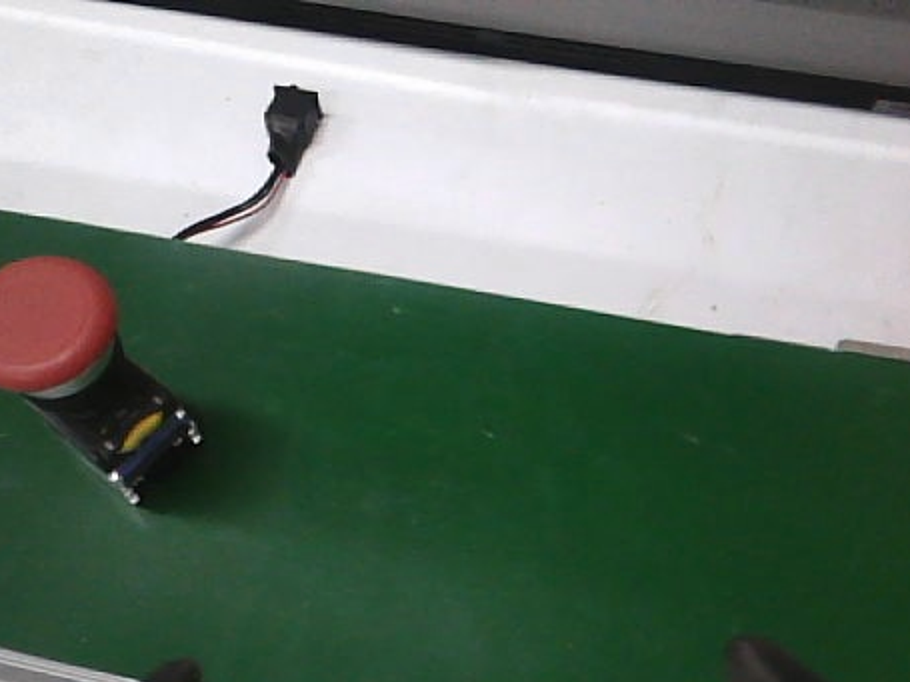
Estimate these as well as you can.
The small black connector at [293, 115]: which way does the red button have to move to get there, right or left? Answer: Right
Relative to the red button, is the small black connector up or down in the image? Answer: Up
Is the small black connector farther from or closer to the camera than the red button? State which. Answer: Farther
In the robot's view, is the small black connector wider than 5 centimeters? Write 1 for yes and 0 for no. Answer: 0
